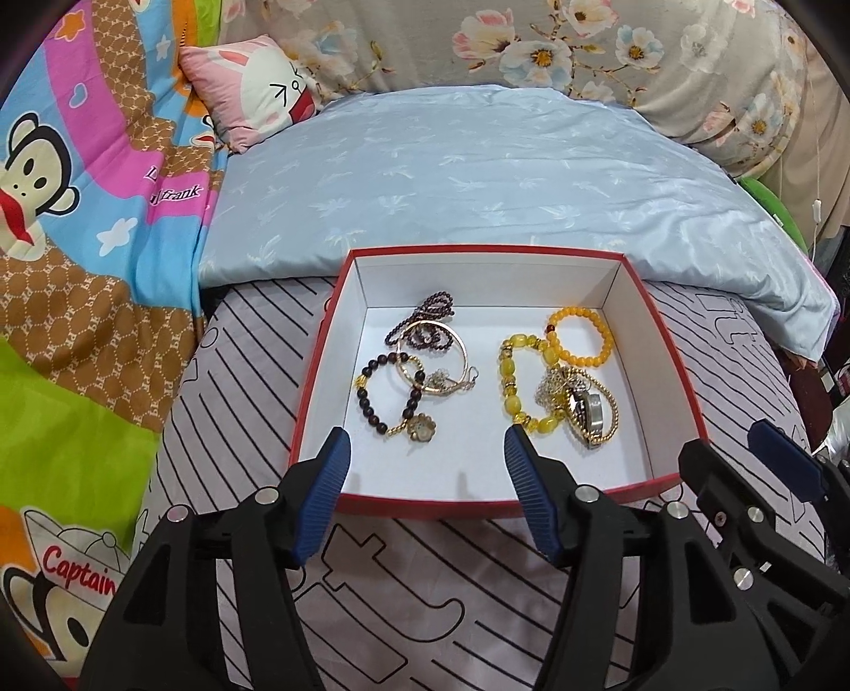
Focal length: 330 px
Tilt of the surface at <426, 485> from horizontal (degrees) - 0°
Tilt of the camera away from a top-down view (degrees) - 37°
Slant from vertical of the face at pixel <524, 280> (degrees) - 3°
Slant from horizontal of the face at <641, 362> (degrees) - 88°
